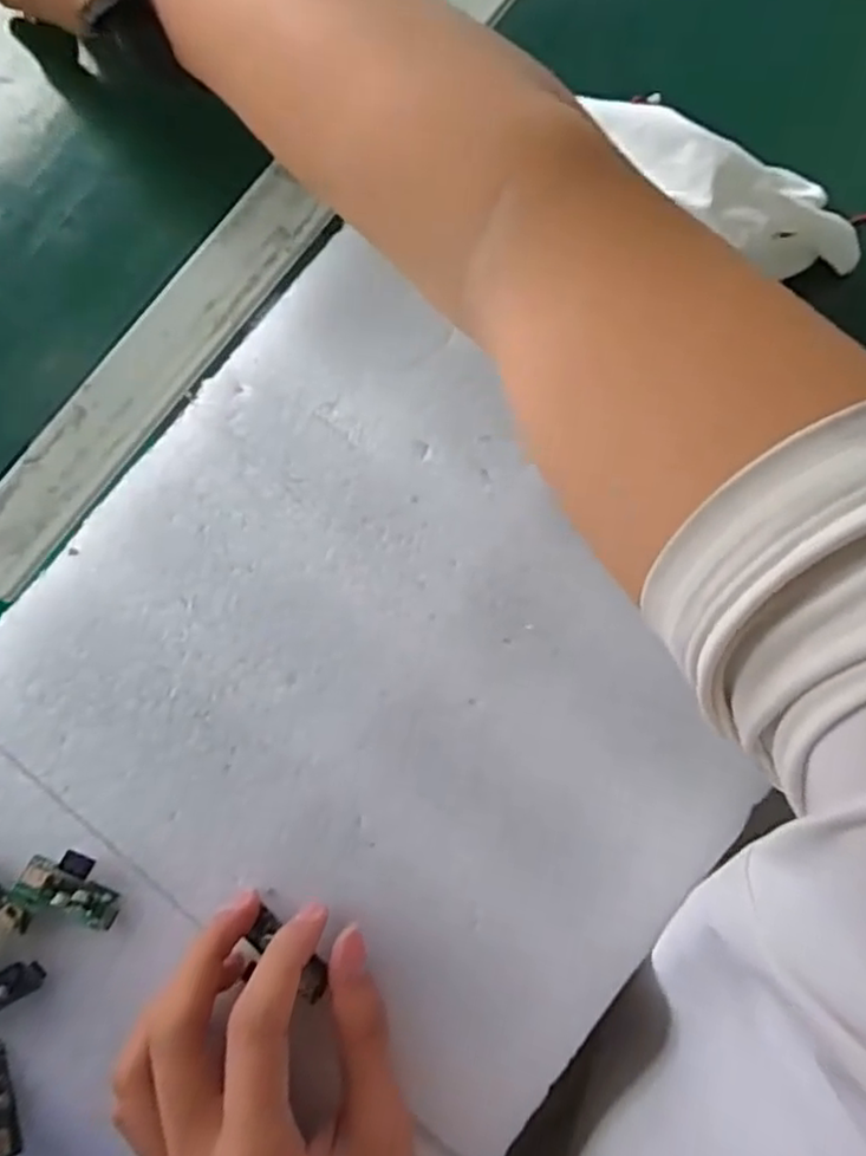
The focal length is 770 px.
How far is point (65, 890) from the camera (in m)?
0.28
